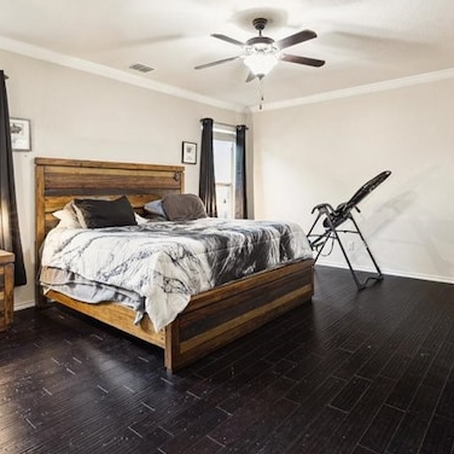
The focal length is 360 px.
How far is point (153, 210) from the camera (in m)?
4.49
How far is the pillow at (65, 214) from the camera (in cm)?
372.1
